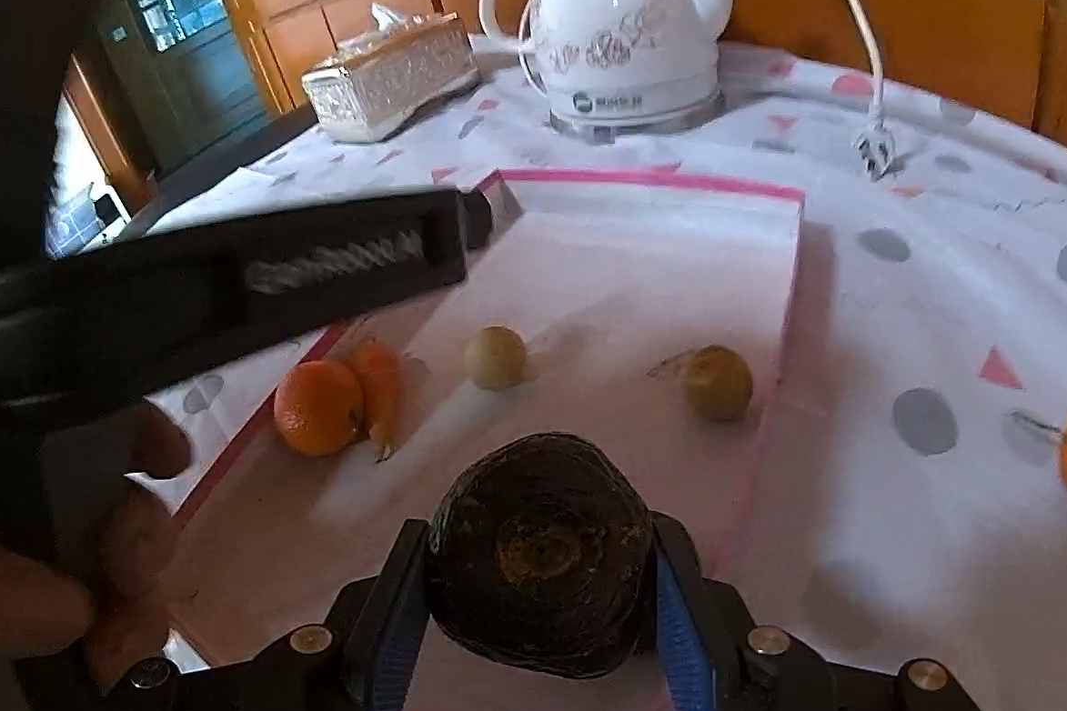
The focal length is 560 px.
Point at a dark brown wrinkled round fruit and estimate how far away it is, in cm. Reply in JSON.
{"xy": [541, 534], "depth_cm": 10.3}
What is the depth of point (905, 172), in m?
0.30
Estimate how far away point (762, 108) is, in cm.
39.5
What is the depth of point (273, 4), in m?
0.98
